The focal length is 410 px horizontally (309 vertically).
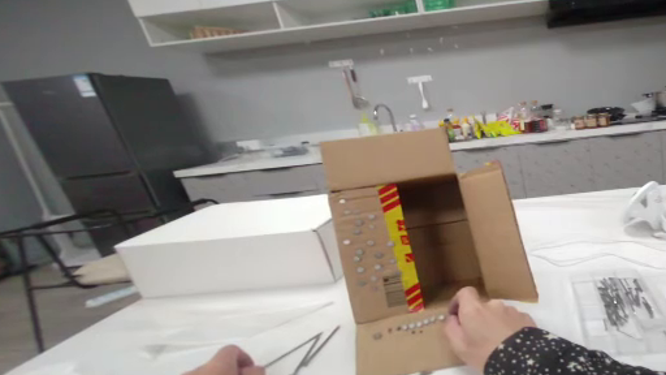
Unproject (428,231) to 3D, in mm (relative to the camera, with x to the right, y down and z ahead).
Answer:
(141, 94, 653)

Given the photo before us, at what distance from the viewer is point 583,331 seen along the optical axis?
39.2 centimetres

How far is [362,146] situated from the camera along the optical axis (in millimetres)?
503

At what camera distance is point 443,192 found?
1.992 ft

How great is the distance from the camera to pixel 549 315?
443 millimetres

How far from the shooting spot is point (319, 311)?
662mm

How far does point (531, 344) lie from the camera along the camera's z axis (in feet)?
1.095

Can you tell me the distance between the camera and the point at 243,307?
77.2 centimetres

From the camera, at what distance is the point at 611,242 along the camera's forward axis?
593 mm

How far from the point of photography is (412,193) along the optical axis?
628 millimetres

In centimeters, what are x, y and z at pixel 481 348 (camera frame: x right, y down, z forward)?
(13.1, 20.4, 37.2)

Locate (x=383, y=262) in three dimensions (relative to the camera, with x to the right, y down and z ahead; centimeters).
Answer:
(5.6, 11.7, 50.0)
